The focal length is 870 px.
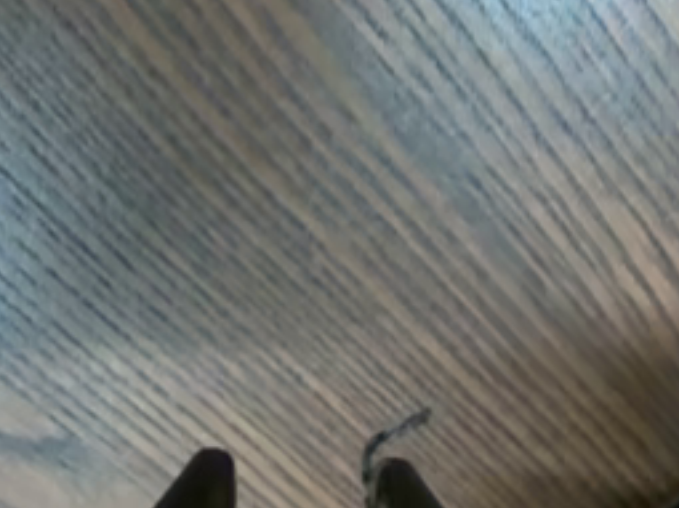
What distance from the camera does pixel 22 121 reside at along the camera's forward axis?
5.37 inches

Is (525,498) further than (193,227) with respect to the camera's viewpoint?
Yes

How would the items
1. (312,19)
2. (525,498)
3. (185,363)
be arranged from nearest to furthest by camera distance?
(312,19)
(185,363)
(525,498)

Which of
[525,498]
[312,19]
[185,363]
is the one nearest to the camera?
[312,19]

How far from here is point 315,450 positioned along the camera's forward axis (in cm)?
17.3

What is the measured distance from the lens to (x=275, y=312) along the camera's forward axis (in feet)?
0.52

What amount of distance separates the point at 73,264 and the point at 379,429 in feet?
0.22

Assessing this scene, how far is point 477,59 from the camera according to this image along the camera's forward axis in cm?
13.9

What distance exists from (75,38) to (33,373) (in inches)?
2.50

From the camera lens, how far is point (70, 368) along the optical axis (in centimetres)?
15.9

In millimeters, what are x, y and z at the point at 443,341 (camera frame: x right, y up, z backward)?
(19, -16, -164)

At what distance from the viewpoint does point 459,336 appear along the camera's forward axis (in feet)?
0.54

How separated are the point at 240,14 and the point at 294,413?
7.7cm

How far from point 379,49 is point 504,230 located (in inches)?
1.58

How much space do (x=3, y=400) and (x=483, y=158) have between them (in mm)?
98

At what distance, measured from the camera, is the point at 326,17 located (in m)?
0.13

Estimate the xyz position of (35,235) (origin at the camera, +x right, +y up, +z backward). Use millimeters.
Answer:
(-52, 3, -146)

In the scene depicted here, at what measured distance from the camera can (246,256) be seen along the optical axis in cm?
15.2

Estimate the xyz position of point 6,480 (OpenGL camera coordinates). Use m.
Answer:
(-0.065, -0.044, -0.169)

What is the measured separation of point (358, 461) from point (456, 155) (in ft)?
0.22

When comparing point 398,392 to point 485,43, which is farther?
point 398,392

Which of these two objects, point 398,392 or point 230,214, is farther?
point 398,392

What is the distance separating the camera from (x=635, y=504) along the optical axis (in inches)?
7.37
